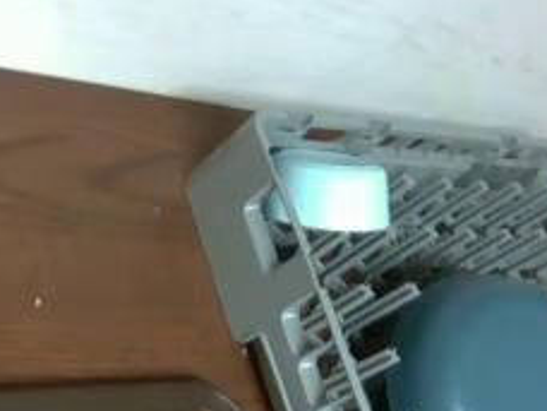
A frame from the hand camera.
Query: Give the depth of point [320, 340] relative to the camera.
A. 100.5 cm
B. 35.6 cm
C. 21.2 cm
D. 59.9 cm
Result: D
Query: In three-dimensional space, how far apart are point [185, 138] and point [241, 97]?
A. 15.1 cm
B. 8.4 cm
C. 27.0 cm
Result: B
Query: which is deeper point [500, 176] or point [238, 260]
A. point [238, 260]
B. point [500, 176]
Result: B
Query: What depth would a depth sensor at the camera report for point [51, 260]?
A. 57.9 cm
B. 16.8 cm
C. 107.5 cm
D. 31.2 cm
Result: A
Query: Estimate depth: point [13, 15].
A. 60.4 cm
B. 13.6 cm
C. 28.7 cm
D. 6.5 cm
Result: A
